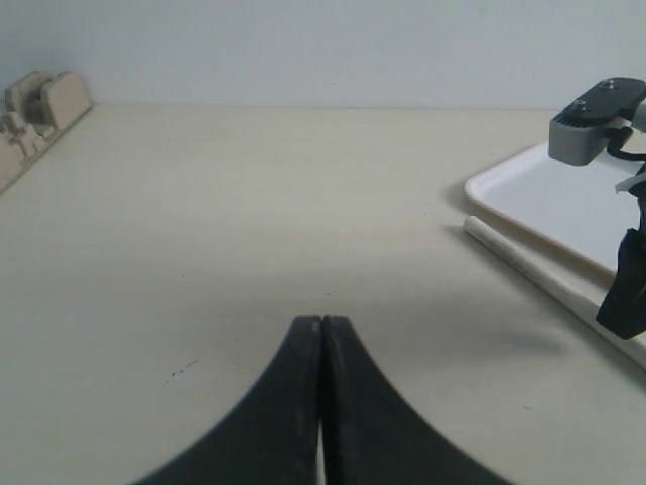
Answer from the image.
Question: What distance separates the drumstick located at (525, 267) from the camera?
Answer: That's 398 mm.

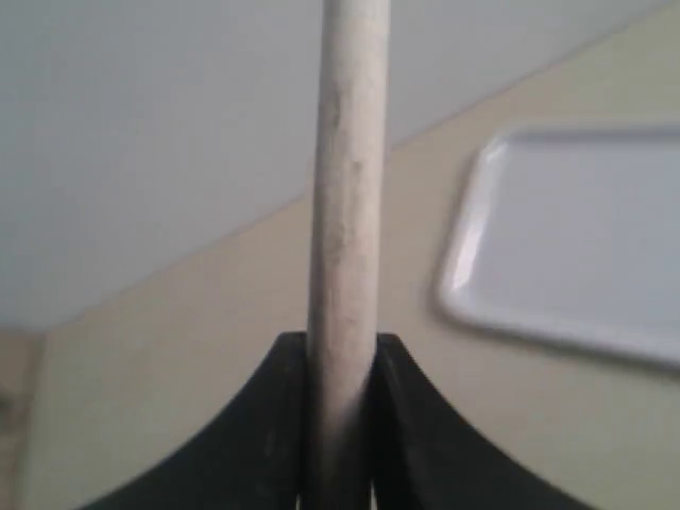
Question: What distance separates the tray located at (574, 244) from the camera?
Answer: That's 356 mm.

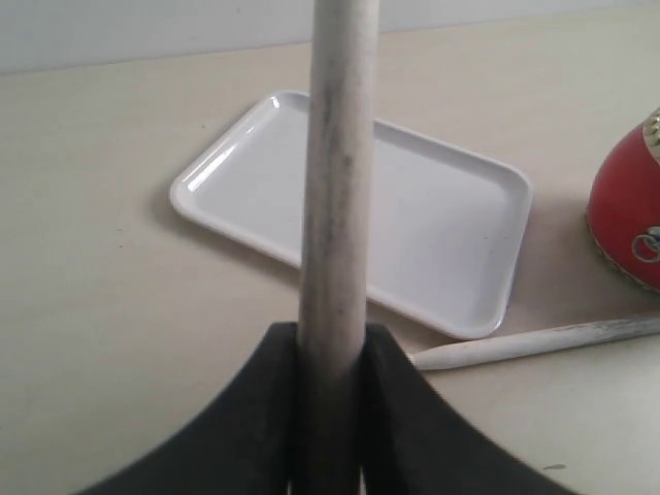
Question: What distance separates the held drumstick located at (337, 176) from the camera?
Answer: That's 95 mm.

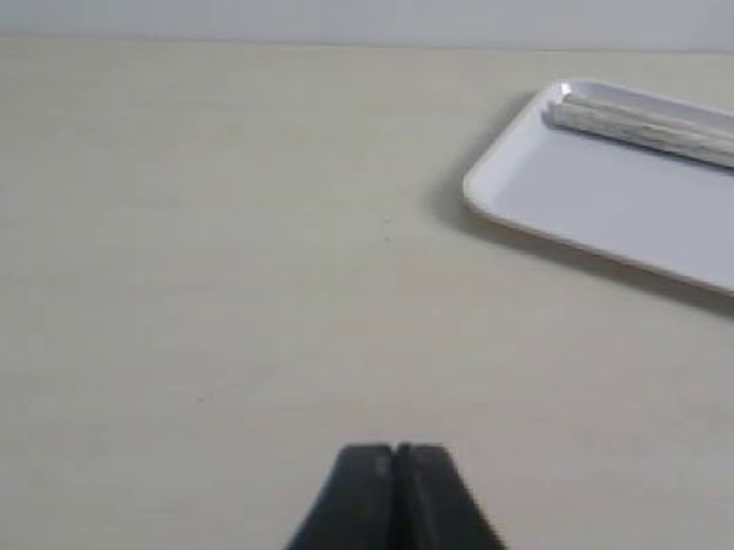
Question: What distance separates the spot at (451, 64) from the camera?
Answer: That's 650 mm.

